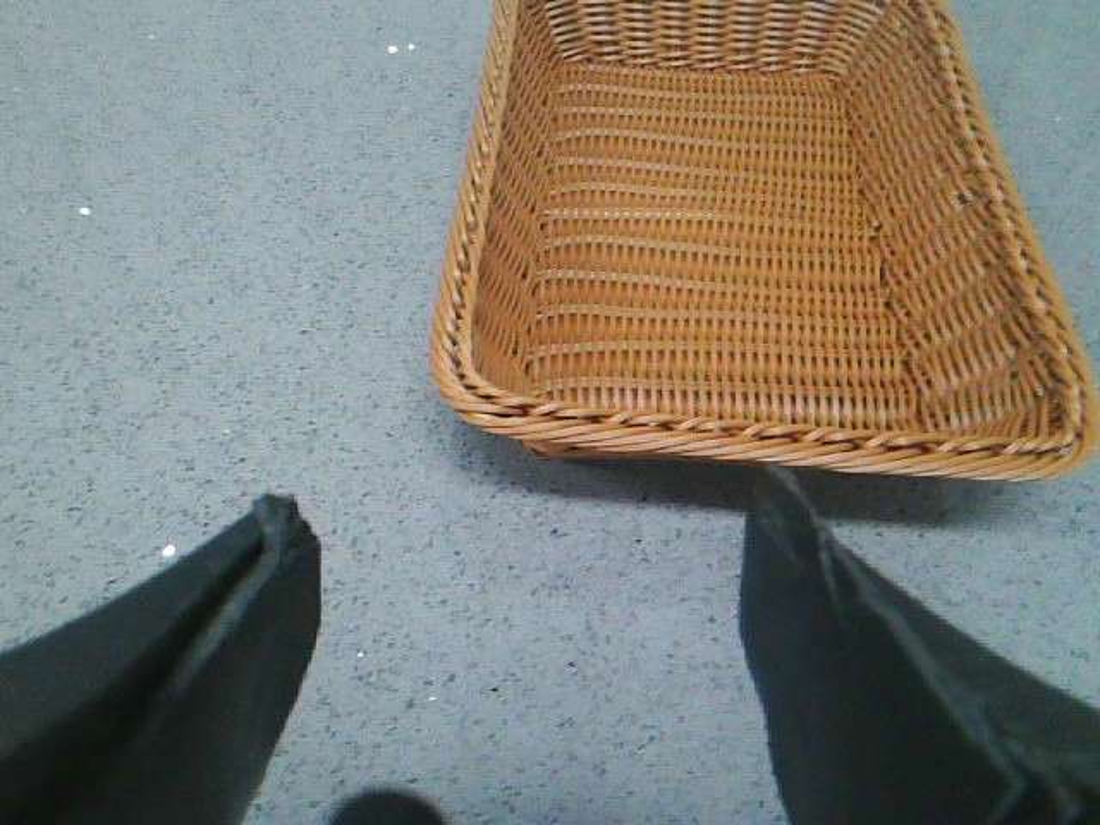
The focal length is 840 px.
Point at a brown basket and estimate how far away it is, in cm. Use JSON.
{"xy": [743, 241], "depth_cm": 41.7}
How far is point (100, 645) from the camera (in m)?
0.072
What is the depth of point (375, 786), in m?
0.274
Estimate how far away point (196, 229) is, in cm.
42.3
